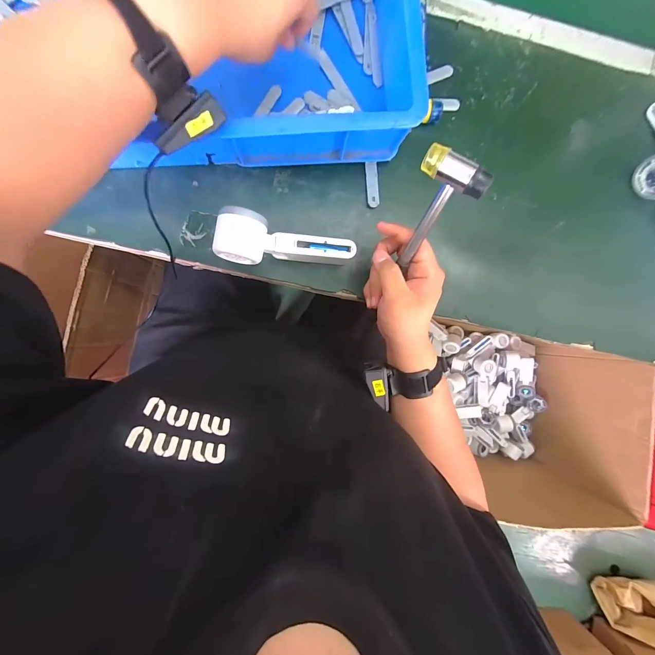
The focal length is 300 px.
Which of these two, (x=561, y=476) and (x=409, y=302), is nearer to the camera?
(x=409, y=302)

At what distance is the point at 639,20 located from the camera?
1.10 m

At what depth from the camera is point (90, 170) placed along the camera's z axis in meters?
0.26

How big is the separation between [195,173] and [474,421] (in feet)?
3.45

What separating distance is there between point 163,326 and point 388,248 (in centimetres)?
39.9

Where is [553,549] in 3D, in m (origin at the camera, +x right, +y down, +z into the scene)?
(0.888, 0.874, 1.189)

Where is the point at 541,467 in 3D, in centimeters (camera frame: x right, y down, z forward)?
(72.6, 47.3, 102.5)

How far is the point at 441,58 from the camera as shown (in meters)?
0.42

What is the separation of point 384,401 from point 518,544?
128.8cm

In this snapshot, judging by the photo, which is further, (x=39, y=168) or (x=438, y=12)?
(x=438, y=12)

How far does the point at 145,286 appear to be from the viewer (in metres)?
0.67

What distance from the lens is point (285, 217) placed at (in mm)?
401

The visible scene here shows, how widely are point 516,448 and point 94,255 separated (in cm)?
129.5

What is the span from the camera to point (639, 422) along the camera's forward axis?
31.67 inches

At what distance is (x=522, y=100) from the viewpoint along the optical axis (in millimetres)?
426

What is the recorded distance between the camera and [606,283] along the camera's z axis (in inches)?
19.76

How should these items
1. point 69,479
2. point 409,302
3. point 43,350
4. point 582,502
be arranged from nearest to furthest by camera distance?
point 69,479 < point 43,350 < point 409,302 < point 582,502

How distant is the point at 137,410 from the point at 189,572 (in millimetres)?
105

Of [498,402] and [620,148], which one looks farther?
[498,402]

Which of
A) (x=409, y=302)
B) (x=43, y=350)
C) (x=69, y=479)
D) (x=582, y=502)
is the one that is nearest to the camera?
(x=69, y=479)

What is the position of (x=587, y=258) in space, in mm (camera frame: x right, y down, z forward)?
(427, -113, 496)

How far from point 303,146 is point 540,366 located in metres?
1.21

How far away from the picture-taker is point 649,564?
1.19m
